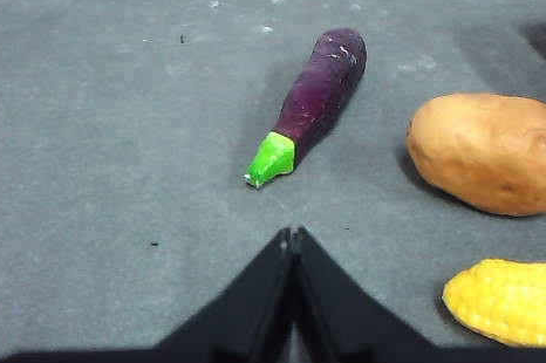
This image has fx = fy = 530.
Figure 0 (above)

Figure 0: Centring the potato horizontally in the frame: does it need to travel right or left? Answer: left
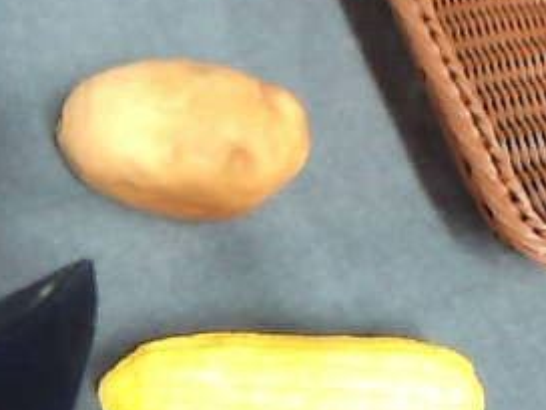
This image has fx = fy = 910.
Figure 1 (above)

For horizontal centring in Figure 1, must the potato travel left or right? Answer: right
